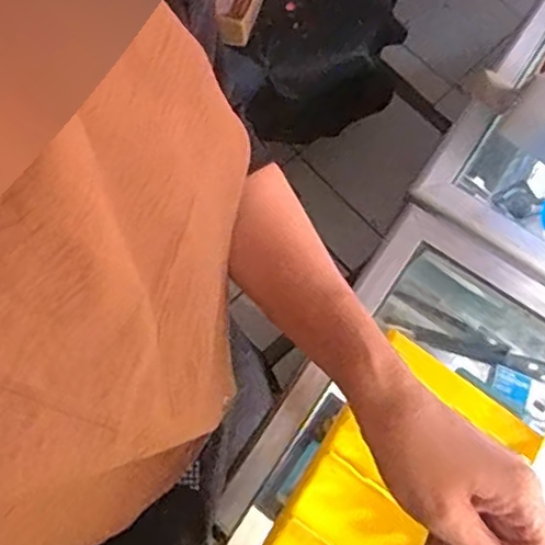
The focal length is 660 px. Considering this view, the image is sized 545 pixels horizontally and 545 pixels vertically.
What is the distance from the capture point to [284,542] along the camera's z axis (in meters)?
0.506

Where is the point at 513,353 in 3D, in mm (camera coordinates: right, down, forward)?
(255, 82, 730)

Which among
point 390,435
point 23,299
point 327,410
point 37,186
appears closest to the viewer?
point 37,186

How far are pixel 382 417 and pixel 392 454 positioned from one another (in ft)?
0.060

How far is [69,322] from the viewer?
0.761 feet

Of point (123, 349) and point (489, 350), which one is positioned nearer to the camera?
point (123, 349)

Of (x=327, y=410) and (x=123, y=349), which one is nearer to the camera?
(x=123, y=349)

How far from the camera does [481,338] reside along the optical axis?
0.734 meters

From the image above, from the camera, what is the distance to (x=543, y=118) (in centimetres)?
58.4

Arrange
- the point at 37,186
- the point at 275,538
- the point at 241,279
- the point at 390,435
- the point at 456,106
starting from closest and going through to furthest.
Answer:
1. the point at 37,186
2. the point at 390,435
3. the point at 241,279
4. the point at 275,538
5. the point at 456,106

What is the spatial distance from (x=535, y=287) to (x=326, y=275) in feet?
0.938

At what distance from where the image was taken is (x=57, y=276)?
0.700ft

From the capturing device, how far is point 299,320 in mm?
391

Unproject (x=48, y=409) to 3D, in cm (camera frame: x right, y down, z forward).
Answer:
(-7.6, 4.6, 23.1)

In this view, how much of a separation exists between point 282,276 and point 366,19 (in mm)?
909

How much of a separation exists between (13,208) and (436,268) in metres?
0.630

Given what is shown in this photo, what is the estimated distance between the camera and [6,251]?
19.7 cm

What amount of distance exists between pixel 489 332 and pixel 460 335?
0.101ft

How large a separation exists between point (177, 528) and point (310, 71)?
0.925 metres

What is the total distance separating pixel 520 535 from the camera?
0.350m

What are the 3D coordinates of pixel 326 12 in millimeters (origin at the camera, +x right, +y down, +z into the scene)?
(98, -474, 1159)

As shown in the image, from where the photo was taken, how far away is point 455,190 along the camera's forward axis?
62.9cm

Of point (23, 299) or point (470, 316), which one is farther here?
point (470, 316)
